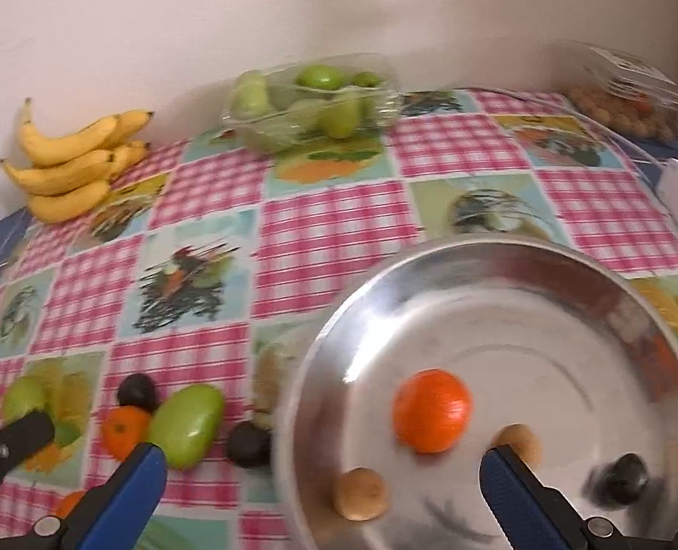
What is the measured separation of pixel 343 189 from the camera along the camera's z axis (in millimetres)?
319

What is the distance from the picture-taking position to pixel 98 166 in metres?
0.374

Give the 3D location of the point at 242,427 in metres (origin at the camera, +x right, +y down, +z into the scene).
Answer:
(-0.051, 0.079, 0.183)

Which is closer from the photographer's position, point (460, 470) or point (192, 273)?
point (460, 470)

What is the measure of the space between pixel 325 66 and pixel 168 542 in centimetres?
43.9

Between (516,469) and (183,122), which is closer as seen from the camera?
(516,469)

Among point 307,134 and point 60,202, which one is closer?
point 307,134

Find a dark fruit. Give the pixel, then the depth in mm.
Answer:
[623, 478], 127 mm

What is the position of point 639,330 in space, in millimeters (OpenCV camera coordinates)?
(178, 24, 172)

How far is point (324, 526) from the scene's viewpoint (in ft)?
0.461

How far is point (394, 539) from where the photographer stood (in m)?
0.147

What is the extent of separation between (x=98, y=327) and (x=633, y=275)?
1.403 ft

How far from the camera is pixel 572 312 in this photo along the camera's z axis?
0.205 metres

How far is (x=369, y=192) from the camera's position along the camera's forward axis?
311 mm

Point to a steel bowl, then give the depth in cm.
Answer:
(499, 282), 22.4 cm

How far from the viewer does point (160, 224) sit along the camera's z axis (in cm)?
33.9

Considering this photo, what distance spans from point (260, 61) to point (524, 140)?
318mm

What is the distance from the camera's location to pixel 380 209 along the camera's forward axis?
296 millimetres

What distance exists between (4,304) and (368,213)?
17.18 inches
